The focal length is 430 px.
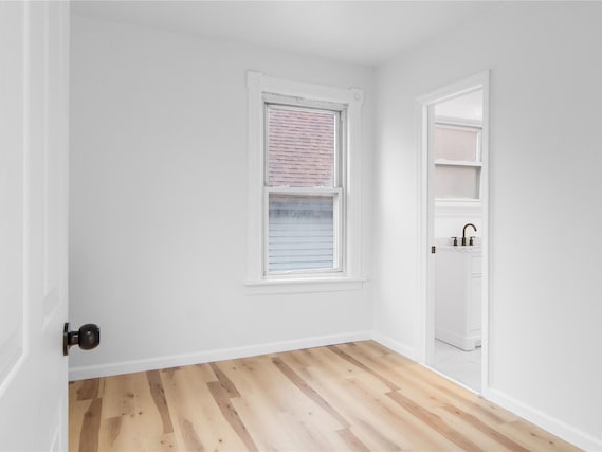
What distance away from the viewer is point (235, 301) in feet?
11.8

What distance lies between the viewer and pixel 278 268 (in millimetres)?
3848

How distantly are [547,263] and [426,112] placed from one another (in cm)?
158

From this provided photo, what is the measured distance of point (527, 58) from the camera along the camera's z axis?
101 inches

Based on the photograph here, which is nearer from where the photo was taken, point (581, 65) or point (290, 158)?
point (581, 65)

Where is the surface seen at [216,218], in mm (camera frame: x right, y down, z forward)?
(-681, -60, 3505)

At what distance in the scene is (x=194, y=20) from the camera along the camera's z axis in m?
3.14

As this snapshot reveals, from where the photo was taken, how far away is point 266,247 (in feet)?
12.3

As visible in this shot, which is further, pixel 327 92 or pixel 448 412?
pixel 327 92

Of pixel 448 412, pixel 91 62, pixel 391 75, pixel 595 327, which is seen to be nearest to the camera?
pixel 595 327

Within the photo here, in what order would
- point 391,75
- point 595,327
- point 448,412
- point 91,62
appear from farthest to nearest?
point 391,75 > point 91,62 > point 448,412 > point 595,327

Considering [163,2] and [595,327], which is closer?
[595,327]

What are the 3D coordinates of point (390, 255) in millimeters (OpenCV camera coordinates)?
(808, 265, 3857)

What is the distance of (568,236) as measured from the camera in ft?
7.65

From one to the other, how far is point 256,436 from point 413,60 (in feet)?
9.94

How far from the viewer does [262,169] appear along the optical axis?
369 cm

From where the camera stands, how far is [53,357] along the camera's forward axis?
29.7 inches

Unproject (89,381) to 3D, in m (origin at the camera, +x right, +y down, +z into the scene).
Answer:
(-1.49, 1.10, 3.09)

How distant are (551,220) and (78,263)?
3104mm

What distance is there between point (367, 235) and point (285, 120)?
1316mm

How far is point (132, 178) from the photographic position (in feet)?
10.7

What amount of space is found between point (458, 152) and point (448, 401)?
2.87m

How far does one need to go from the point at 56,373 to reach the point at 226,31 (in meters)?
3.07
